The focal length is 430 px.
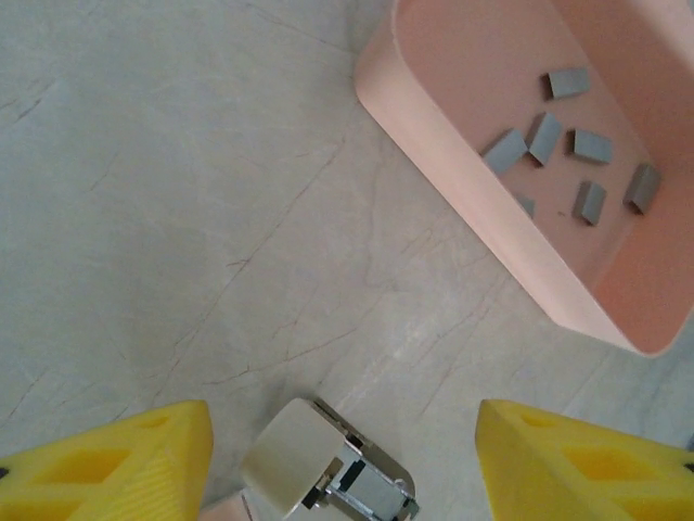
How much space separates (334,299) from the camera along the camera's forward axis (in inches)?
6.57

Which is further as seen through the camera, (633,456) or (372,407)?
(372,407)

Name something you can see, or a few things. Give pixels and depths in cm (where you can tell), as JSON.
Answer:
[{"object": "tabletop", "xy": [163, 217], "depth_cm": 14.2}, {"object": "staples", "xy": [544, 138], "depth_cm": 20.0}, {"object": "salmon tray", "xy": [434, 163], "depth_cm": 16.5}, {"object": "stapler", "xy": [325, 478]}]

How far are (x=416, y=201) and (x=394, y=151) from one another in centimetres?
2.3

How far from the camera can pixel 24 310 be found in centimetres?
12.7

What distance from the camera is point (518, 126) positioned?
0.199 meters

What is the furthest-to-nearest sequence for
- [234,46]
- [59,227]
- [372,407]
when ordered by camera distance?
1. [372,407]
2. [234,46]
3. [59,227]

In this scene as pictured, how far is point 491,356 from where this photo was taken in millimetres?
198

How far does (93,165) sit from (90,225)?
0.019 meters

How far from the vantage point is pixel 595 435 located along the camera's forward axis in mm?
72

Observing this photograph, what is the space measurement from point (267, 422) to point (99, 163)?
0.348ft

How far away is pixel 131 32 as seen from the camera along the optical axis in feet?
0.453

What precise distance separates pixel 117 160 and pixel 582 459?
0.146 meters

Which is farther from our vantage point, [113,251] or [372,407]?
[372,407]

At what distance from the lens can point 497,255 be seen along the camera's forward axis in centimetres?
19.5

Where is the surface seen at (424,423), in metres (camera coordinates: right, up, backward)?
(0.036, -0.070, -0.184)

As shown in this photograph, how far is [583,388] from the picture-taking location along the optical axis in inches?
8.76

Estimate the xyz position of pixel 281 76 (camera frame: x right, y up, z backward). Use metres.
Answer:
(-0.022, 0.069, -0.158)
